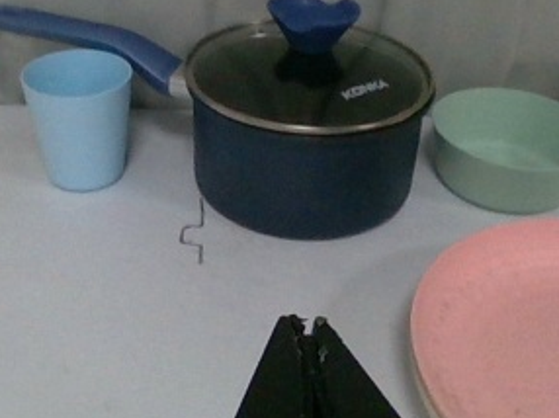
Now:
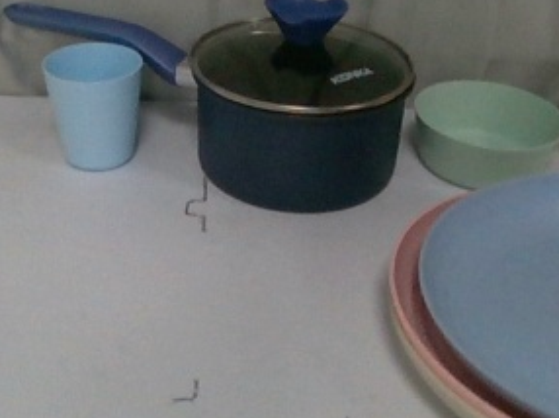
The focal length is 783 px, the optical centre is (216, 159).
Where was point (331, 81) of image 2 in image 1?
[341, 95]
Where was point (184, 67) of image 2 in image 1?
[178, 77]
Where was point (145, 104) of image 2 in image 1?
[136, 114]
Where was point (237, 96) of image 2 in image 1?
[237, 114]
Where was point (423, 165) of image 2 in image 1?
[440, 181]
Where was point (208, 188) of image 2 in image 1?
[205, 211]
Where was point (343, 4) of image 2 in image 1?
[354, 8]
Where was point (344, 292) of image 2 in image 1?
[358, 336]
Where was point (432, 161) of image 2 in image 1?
[451, 177]
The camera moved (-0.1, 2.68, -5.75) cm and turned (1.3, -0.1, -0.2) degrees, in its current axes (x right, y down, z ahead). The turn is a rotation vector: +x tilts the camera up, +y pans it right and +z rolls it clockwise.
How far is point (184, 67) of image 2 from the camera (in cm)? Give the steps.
In image 1: (178, 77)
Lens distortion: small
Corrected for the turn = (178, 77) rotated by (-1.3, 0.1, 0.2) degrees = (180, 95)
Parallax in y = 95 - 67 = 28 px
Pixels from centre = 95 - 159 = -64 px
Depth = (focal length * move down - pixels from centre * move ahead) / parallax = (783 * 2.68 - (-64) * (-5.75)) / 28 = (2098.44 - 368) / 28 = 1730.44 / 28 = 61.8 cm
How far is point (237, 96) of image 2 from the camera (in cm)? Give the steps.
In image 1: (237, 114)
Lens distortion: small
Corrected for the turn = (237, 114) rotated by (-1.3, 0.1, 0.2) degrees = (238, 132)
Parallax in y = 132 - 96 = 36 px
Pixels from centre = 132 - 159 = -27 px
Depth = (focal length * move down - pixels from centre * move ahead) / parallax = (783 * 2.68 - (-27) * (-5.75)) / 36 = (2098.44 - 155.25) / 36 = 1943.19 / 36 = 54.0 cm
